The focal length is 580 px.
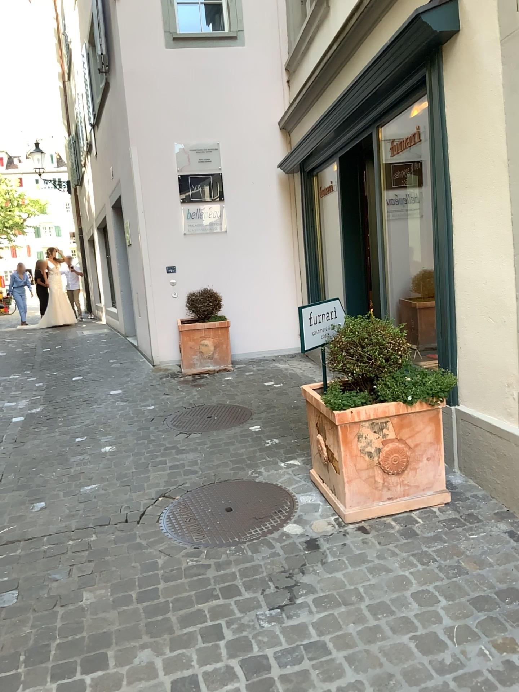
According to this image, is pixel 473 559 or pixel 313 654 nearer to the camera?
pixel 313 654

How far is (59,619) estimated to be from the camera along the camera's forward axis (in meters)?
2.27

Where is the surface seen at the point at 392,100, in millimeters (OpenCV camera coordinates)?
(800, -1484, 3512)

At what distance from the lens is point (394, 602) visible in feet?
7.09

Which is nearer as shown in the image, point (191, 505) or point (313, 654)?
point (313, 654)

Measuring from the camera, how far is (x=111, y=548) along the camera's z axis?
2.74 metres

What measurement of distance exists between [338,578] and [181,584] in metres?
0.65

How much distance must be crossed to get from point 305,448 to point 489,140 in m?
2.10

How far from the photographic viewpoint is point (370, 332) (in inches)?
112

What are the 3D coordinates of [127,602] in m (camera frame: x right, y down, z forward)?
(-0.54, 1.04, 2.32)

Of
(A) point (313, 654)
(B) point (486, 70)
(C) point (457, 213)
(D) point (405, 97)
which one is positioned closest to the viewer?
(A) point (313, 654)

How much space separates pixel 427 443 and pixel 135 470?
1.83 metres

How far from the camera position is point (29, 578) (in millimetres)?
2559

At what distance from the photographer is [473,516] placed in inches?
107

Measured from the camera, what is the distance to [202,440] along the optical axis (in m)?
4.08

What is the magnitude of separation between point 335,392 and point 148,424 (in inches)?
81.8

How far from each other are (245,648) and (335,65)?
4271 mm

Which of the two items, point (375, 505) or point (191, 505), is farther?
point (191, 505)

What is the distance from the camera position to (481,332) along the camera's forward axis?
2934 millimetres

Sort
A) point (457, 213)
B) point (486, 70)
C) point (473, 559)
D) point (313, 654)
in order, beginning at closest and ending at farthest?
point (313, 654)
point (473, 559)
point (486, 70)
point (457, 213)

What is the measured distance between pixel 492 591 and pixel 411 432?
0.80 m

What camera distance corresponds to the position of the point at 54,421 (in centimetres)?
481

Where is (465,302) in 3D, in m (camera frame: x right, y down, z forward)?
(1.06, -0.21, 2.99)
